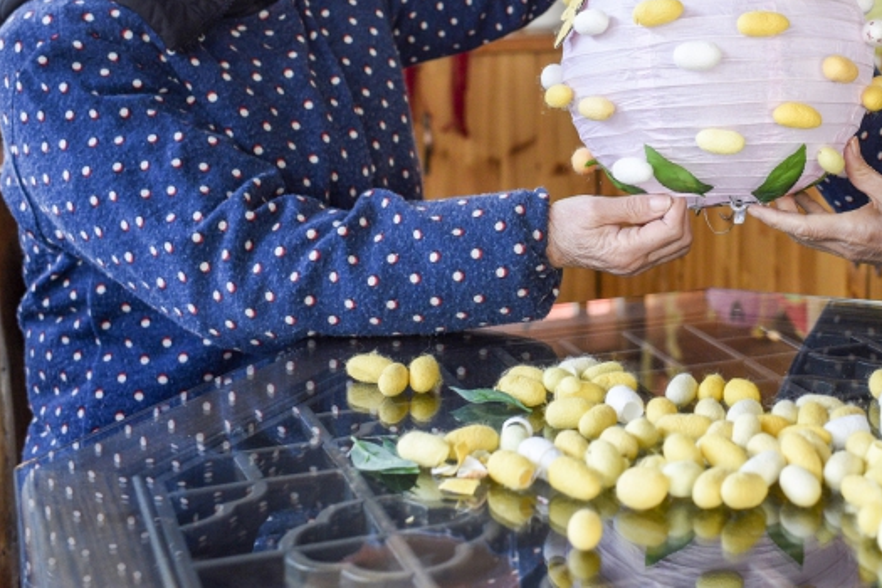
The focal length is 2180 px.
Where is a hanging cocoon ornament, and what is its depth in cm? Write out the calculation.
Pixel: (721, 59)
Opposite edges: (553, 106), (862, 2)
Size in pixels = √((862 − 553)² + (106 − 2)²) = 326 px
Real size ≈ 25.3 cm
Depth = focal length × real size / size in pixels = 2180 × 25.3 / 326 = 169.2 cm
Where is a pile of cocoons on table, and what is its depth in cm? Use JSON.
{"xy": [676, 454], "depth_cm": 155.4}
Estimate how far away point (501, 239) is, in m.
1.84
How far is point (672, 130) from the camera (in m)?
1.69
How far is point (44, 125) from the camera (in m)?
1.88
